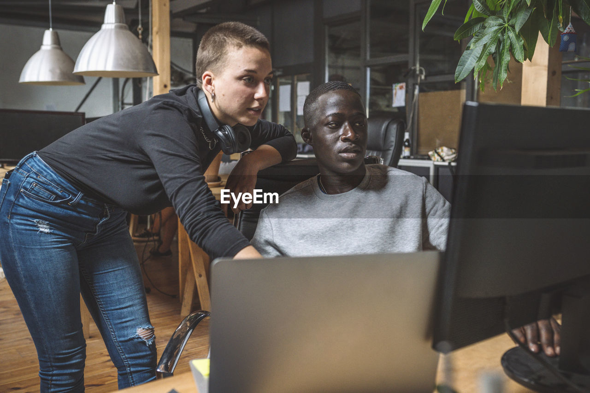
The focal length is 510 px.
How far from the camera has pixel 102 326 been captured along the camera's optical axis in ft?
4.49

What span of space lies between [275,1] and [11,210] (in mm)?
7157

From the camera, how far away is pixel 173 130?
1.04 meters

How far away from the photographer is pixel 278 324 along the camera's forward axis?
0.54 m

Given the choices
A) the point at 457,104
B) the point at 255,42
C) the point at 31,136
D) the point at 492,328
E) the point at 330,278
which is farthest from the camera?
the point at 457,104

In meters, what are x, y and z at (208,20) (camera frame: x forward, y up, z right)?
(7.66, 2.65, -1.31)

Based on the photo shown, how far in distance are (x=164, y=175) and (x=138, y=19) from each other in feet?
23.5

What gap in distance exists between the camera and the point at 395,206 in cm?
126

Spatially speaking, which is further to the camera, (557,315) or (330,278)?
(557,315)

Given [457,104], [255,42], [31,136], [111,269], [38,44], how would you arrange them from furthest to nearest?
1. [38,44]
2. [457,104]
3. [31,136]
4. [111,269]
5. [255,42]

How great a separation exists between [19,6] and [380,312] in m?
7.99

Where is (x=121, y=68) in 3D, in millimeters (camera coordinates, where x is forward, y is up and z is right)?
(2719, 682, -927)

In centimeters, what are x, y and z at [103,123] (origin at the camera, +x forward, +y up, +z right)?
(124, 18, -47)

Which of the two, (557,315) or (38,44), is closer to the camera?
(557,315)

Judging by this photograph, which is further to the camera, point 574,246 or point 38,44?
point 38,44

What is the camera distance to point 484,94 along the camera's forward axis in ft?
15.1

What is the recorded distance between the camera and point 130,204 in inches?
47.8

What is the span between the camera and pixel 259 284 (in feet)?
1.71

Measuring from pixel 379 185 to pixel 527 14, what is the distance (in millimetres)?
517

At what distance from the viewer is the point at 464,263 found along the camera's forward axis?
56 cm

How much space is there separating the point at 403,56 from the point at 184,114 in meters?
5.23

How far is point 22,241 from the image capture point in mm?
1233

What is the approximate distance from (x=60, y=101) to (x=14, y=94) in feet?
2.18
